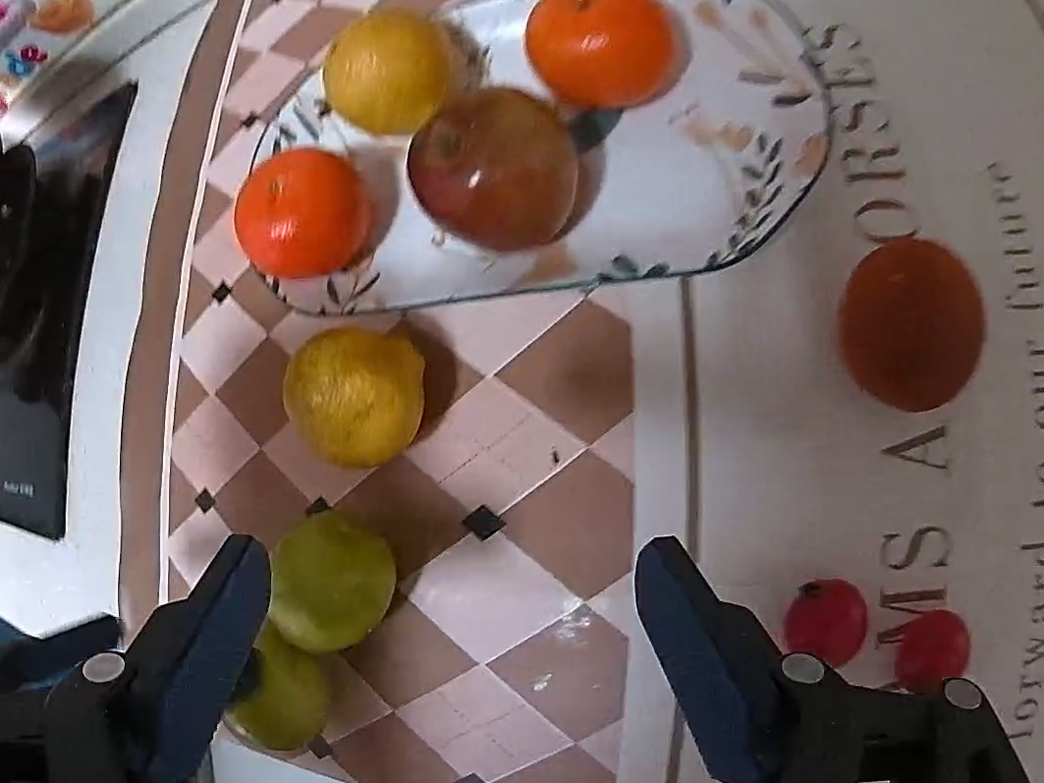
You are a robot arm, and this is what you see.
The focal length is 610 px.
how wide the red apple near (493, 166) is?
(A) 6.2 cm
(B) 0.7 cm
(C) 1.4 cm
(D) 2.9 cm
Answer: (A) 6.2 cm
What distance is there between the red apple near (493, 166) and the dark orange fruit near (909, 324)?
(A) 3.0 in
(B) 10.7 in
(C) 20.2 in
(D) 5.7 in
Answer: (D) 5.7 in
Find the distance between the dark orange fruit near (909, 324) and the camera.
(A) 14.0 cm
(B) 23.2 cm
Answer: (A) 14.0 cm
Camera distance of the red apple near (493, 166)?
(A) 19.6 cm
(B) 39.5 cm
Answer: (A) 19.6 cm
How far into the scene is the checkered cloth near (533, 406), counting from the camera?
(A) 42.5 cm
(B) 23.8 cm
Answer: (B) 23.8 cm
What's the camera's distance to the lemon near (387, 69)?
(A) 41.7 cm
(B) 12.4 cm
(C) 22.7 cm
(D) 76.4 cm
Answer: (C) 22.7 cm
